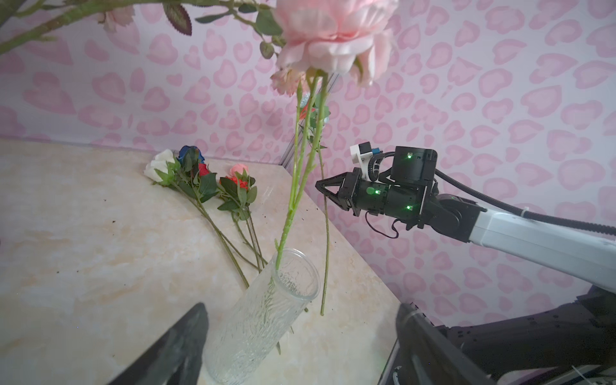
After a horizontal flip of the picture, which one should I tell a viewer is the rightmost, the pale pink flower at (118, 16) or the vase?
the pale pink flower
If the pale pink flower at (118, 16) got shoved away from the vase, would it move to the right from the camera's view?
no
